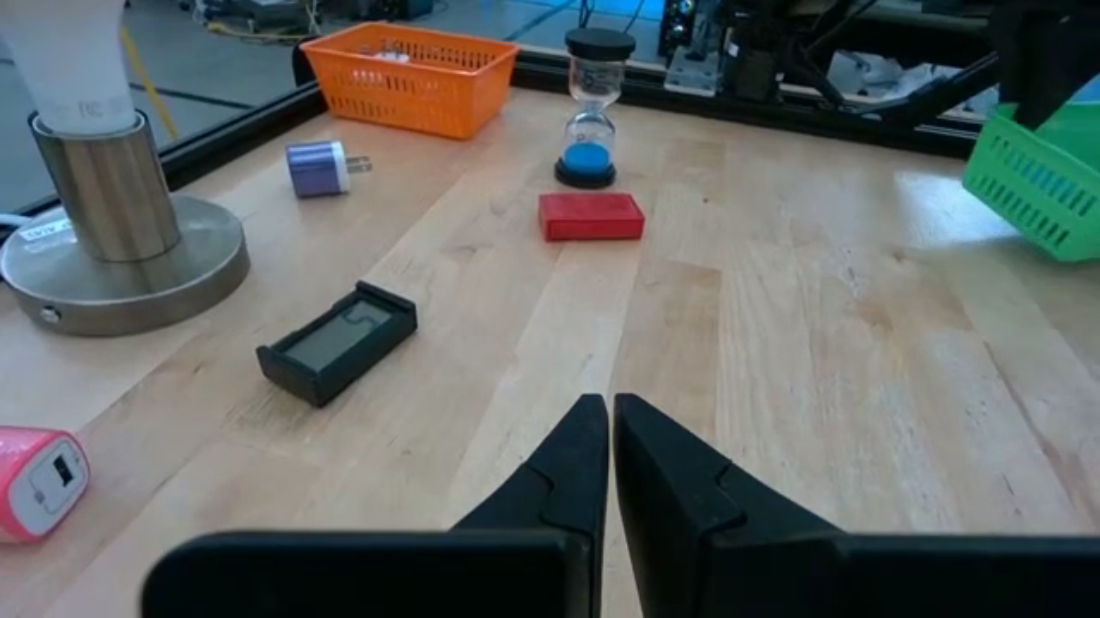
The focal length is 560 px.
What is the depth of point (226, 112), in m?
2.484
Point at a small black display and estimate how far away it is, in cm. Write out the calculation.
Location: (318, 359)
Edges: (279, 384), (407, 300)
Apparent span = sqrt((407 - 279)^2 + (384 - 300)^2) = 153 px
Physical span: about 6.4 cm
Distance from the camera = focal length * physical span / apparent span = 560 * 6.4 / 153 = 23.4 cm
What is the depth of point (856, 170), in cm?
47.3
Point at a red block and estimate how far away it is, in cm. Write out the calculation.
Location: (578, 215)
Edges: (540, 216), (643, 216)
Apparent span = 643 - 540 = 103 px
Physical span: about 6.4 cm
Distance from the camera = focal length * physical span / apparent span = 560 * 6.4 / 103 = 34.8 cm
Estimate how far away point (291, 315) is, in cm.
27.0
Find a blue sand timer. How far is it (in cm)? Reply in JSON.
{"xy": [602, 48], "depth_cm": 34.7}
